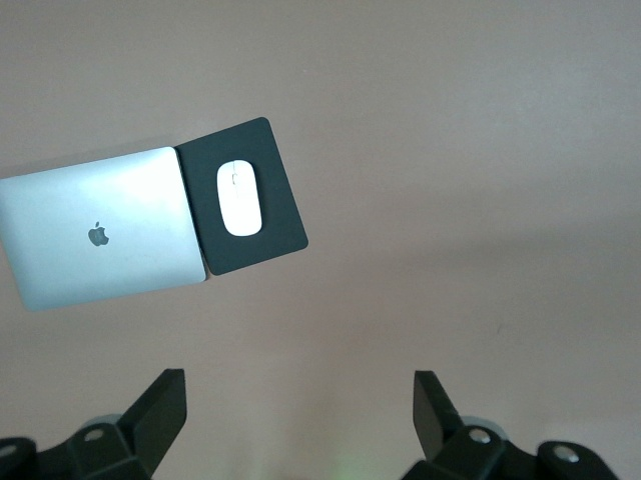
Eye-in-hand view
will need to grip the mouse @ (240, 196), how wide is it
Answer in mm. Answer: The mouse @ (240, 196): about 57 millimeters.
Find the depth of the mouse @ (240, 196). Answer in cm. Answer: It's roughly 57.5 centimeters from the lens.
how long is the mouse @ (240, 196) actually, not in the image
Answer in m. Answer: That's around 0.110 meters.
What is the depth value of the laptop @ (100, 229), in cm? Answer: That's 59.2 centimeters.
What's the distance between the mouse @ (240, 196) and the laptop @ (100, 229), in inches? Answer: The distance is about 8.9 inches.
